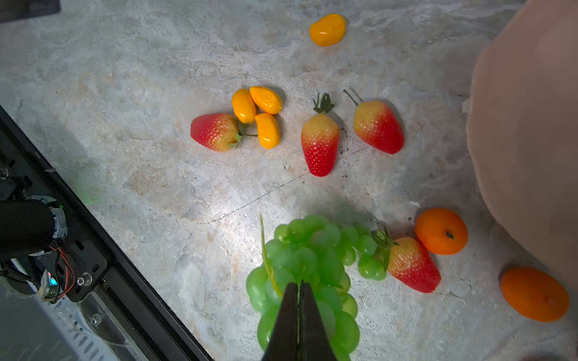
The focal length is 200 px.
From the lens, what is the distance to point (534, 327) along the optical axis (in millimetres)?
202

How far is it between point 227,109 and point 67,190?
24.0 cm

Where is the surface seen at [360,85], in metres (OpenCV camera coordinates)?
(0.072, -0.097, 0.230)

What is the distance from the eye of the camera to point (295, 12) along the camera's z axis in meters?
0.242

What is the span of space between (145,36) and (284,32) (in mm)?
185

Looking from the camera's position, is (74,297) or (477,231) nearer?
(477,231)

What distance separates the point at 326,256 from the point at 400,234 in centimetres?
11.7

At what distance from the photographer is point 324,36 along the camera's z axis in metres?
0.220

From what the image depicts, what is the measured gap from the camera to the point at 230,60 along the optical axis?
249 mm

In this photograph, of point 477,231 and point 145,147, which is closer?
point 477,231

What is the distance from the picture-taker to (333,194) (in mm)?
230

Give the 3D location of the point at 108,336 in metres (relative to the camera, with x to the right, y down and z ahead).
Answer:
(-0.235, 0.184, 0.252)

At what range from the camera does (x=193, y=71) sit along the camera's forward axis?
0.836ft

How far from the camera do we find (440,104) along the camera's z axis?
0.720 ft

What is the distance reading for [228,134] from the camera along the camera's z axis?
21.7 centimetres

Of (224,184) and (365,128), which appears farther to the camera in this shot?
(224,184)

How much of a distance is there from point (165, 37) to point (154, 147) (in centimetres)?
13.3

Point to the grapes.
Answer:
(309, 250)
